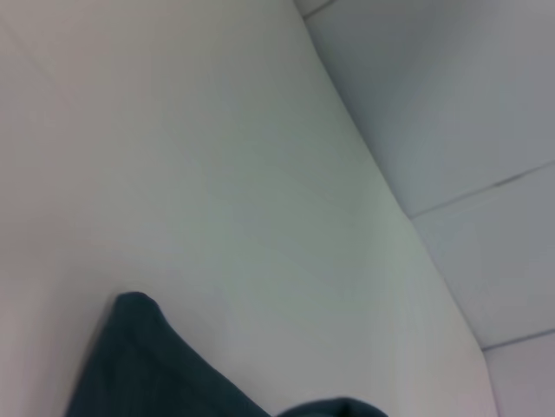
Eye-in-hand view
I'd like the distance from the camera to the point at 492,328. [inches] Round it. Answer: around 41 inches
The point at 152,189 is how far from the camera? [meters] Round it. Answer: around 0.31 meters
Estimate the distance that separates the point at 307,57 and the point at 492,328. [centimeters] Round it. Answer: around 67 centimeters
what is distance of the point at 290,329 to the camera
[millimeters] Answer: around 390 millimeters
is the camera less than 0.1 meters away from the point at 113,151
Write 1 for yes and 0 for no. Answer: 0
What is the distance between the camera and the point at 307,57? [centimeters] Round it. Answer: around 73 centimeters
